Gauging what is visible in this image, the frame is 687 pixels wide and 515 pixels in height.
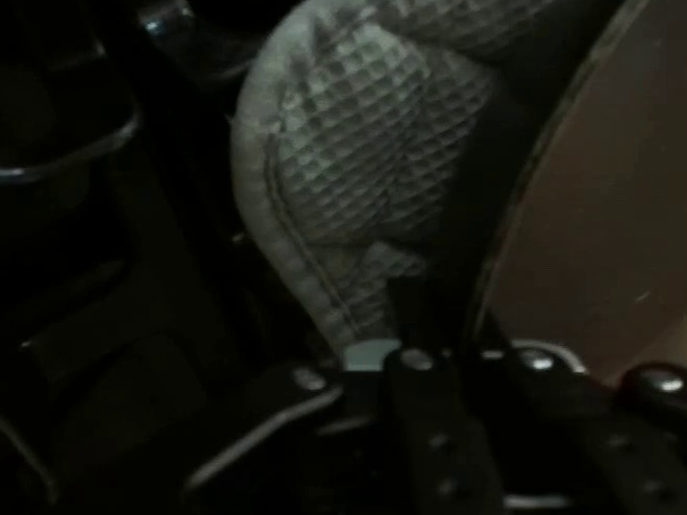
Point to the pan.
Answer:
(658, 163)

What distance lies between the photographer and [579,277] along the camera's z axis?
0.202 m

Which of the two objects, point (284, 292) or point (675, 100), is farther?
point (284, 292)

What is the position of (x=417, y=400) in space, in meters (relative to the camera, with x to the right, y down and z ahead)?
(0.010, 0.020, 0.108)

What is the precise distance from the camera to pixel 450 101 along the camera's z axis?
6.98 inches

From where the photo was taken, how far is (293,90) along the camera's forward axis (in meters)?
0.157

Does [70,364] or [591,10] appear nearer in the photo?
[591,10]

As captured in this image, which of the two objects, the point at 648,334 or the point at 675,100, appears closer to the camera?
the point at 675,100

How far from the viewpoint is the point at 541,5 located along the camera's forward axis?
6.78 inches

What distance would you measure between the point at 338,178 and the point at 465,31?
4.3 centimetres

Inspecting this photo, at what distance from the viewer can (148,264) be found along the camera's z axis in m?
0.208

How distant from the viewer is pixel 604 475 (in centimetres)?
9.2

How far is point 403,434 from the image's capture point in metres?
0.099

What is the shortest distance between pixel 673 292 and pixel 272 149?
126mm

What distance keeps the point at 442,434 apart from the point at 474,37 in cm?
10.3

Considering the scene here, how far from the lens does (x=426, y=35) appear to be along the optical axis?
6.58 inches

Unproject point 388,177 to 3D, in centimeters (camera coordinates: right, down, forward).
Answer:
(1.0, -1.9, 17.9)
